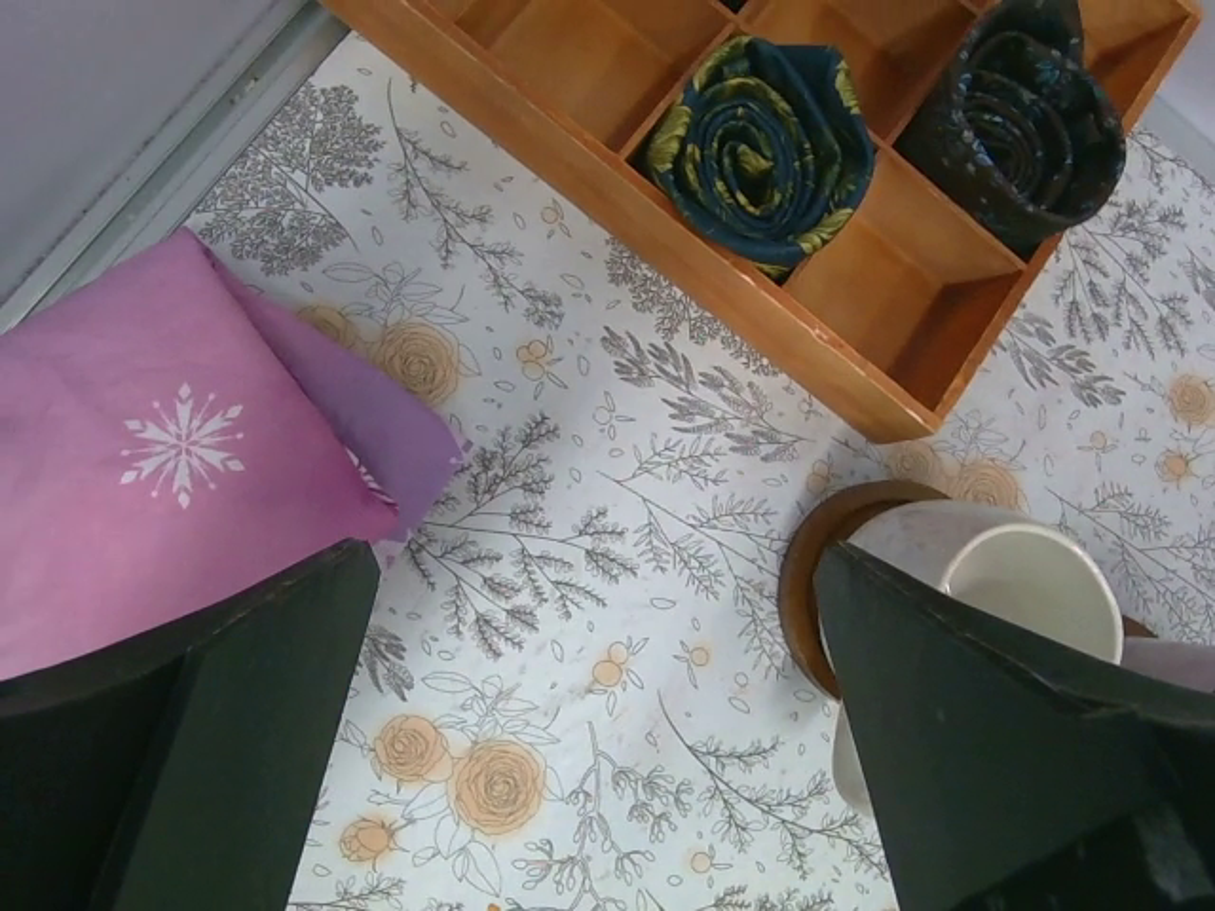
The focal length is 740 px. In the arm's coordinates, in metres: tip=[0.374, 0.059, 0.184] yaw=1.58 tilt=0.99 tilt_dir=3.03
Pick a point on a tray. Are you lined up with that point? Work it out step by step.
Tray: at (883, 323)
Spot straight below the gripper: (522, 549)
Error right in the picture: about 0.171 m
Error up in the picture: about 0.109 m
Picture right, in the arm's axes = (cos(yaw), sin(yaw)) = (cos(1.58), sin(1.58)) = (-0.009, 1.000)
Picture up, in the arm's axes = (-sin(yaw), cos(yaw)) = (-1.000, -0.009)
Move = error right * picture right + error up * picture up = 0.171 * (-0.009, 1.000) + 0.109 * (-1.000, -0.009) = (-0.111, 0.170) m
New position = tip + move = (0.374, 0.059) + (-0.111, 0.170) = (0.263, 0.229) m
Distance to move = sqrt((-0.111)^2 + 0.170^2) = 0.203 m
Lined up (within 0.02 m)? 0.203 >= 0.02, so no
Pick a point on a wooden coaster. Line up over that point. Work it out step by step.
Wooden coaster: at (845, 511)
Spot straight below the gripper: (522, 549)
Error right in the picture: about 0.144 m
Error up in the picture: about 0.018 m
Picture right, in the arm's axes = (cos(yaw), sin(yaw)) = (cos(1.58), sin(1.58)) = (-0.009, 1.000)
Picture up, in the arm's axes = (-sin(yaw), cos(yaw)) = (-1.000, -0.009)
Move = error right * picture right + error up * picture up = 0.144 * (-0.009, 1.000) + 0.018 * (-1.000, -0.009) = (-0.019, 0.144) m
New position = tip + move = (0.374, 0.059) + (-0.019, 0.144) = (0.355, 0.203) m
Distance to move = sqrt((-0.019)^2 + 0.144^2) = 0.145 m
Lined up already (within 0.02 m)? 0.145 >= 0.02, so no
